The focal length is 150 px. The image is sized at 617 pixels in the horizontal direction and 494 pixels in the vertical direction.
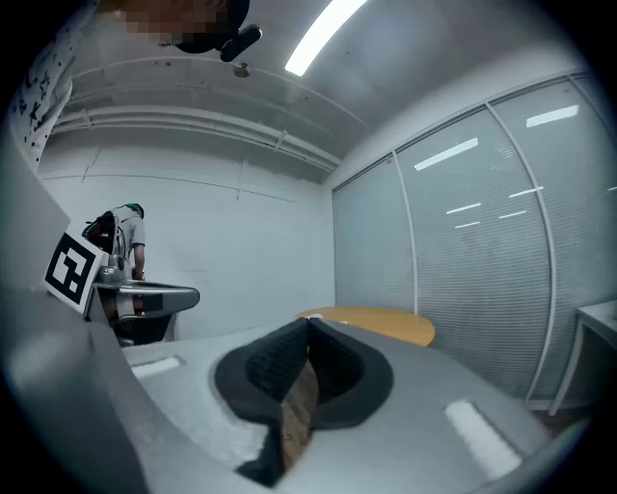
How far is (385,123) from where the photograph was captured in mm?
1439

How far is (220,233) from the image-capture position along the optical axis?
1.61m

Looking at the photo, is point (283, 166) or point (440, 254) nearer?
point (440, 254)

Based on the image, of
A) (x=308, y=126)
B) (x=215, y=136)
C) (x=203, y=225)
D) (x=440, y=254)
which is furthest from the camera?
(x=308, y=126)

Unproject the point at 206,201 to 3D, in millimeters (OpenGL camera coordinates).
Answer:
(-1306, 575, -1565)

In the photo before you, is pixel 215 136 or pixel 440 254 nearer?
pixel 440 254

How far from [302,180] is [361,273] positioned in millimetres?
1805

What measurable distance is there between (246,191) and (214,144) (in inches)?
38.09

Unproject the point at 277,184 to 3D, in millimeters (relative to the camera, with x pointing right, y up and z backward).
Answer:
(-513, 968, -2136)

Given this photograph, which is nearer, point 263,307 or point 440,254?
point 440,254

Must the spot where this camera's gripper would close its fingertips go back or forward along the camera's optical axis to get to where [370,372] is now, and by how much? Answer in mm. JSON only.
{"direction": "back", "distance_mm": 57}

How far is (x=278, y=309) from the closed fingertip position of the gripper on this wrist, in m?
1.92

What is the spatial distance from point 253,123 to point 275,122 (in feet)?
2.86

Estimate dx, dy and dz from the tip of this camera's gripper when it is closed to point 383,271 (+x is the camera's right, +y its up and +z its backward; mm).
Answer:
(779, -211, -1314)

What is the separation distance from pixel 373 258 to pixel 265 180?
1.86m

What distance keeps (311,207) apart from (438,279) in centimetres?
198.5

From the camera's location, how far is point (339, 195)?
2.16 meters

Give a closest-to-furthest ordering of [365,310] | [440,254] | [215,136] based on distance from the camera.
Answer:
[440,254] → [365,310] → [215,136]

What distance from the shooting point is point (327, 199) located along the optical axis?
7.811ft

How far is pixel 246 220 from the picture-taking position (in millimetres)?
1804

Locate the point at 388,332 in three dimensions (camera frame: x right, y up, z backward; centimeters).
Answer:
(46.0, -50.6, -72.0)

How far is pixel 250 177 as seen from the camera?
192.2cm

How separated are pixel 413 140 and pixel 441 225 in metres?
0.97

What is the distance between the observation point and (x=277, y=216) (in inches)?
80.33

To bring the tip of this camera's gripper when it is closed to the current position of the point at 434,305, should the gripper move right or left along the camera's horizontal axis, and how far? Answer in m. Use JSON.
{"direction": "right", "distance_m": 1.036}

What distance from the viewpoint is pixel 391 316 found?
999mm

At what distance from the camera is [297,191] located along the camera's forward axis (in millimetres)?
2299
